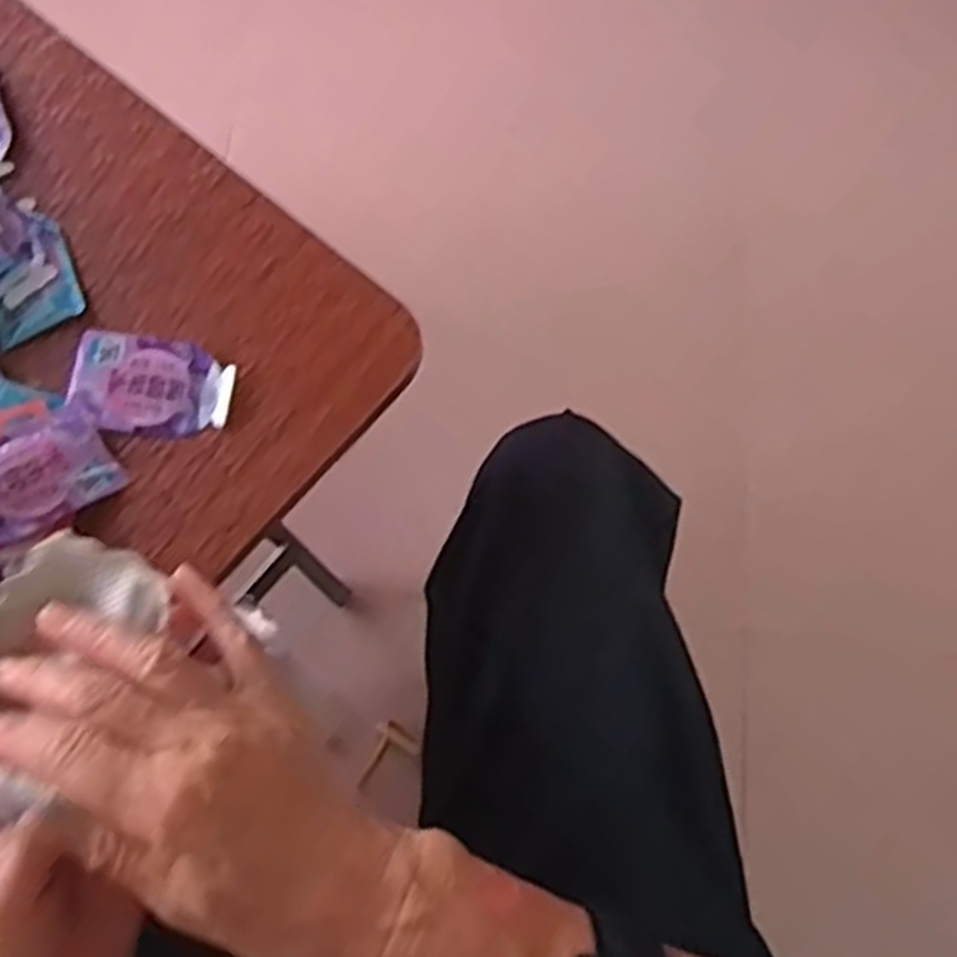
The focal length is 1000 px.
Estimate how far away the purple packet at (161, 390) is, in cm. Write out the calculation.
Opposite edges: (70, 374), (232, 400)
Actual span: about 7.9 cm
Apparent span = sqrt((232 - 70)^2 + (400 - 374)^2) = 164 px
Depth = focal length * actual span / apparent span = 1000 * 7.9 / 164 = 48.2 cm
